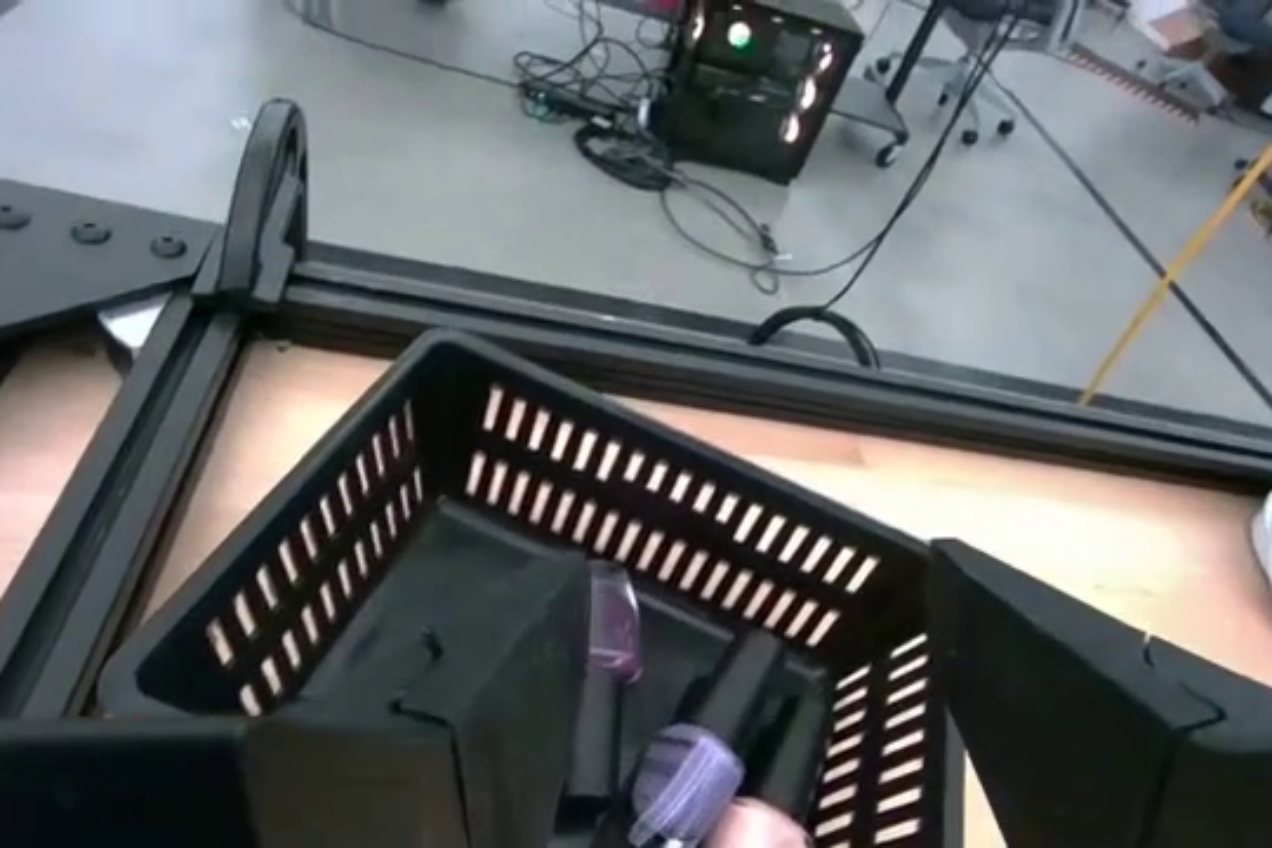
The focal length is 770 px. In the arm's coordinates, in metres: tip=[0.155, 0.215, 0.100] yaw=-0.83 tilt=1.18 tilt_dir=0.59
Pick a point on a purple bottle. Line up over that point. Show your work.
Purple bottle: pixel (684, 773)
Going straight down, the gripper lands at: (584, 799)
Error right in the image ~ 0.020 m
Error up in the image ~ 0.006 m
Image right, in the arm's axes = (cos(yaw), sin(yaw)) = (cos(-0.83), sin(-0.83)) = (0.675, -0.738)
Image up, in the arm's axes = (-sin(yaw), cos(yaw)) = (0.738, 0.675)
Move = error right * image right + error up * image up = 0.020 * (0.675, -0.738) + 0.006 * (0.738, 0.675) = (0.018, -0.011) m
Target = tip + move = (0.155, 0.215) + (0.018, -0.011) = (0.173, 0.204) m
Distance to move = sqrt(0.018**2 + (-0.011)**2) = 0.021 m
Lined up already (within 0.02 m)? 0.021 >= 0.02, so no
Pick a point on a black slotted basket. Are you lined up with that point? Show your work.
Black slotted basket: pixel (517, 474)
Going straight down, the gripper lands at: (584, 799)
Error right in the image ~ -0.030 m
Error up in the image ~ 0.084 m
Image right, in the arm's axes = (cos(yaw), sin(yaw)) = (cos(-0.83), sin(-0.83)) = (0.675, -0.738)
Image up, in the arm's axes = (-sin(yaw), cos(yaw)) = (0.738, 0.675)
Move = error right * image right + error up * image up = -0.030 * (0.675, -0.738) + 0.084 * (0.738, 0.675) = (0.042, 0.079) m
Target = tip + move = (0.155, 0.215) + (0.042, 0.079) = (0.197, 0.294) m
Distance to move = sqrt(0.042**2 + 0.079**2) = 0.089 m
Lined up (within 0.02 m)? 0.089 >= 0.02, so no
